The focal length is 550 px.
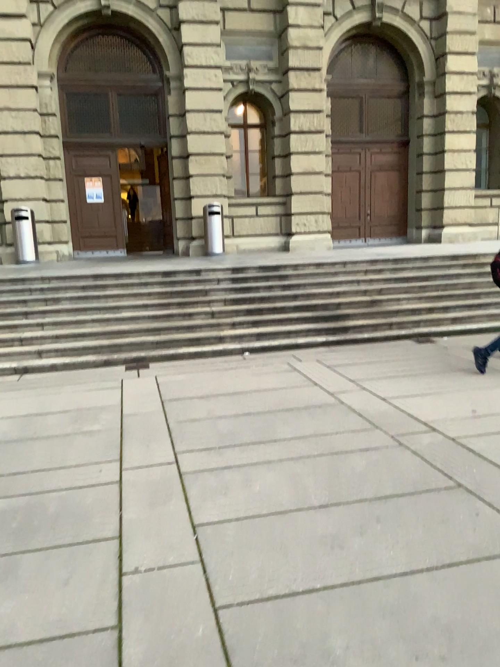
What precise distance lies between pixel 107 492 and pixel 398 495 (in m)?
1.80

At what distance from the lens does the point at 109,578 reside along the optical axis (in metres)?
2.59

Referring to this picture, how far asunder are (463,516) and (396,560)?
62 cm

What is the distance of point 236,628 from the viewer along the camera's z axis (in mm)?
2234

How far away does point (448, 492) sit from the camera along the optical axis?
3.31 m

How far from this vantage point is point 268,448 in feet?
13.5

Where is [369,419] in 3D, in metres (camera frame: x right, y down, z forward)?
(1.02, 0.78, 4.64)

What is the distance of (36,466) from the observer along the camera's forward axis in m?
3.97

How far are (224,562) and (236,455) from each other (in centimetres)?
132

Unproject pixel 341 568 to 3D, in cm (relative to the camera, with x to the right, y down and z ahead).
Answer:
(43, 114, 261)

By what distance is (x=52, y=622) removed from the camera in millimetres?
2309

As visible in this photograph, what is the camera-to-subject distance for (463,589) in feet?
7.96

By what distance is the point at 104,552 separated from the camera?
2.81 m

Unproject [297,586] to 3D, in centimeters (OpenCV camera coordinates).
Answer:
(22, 117, 248)

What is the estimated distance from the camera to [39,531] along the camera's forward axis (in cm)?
306
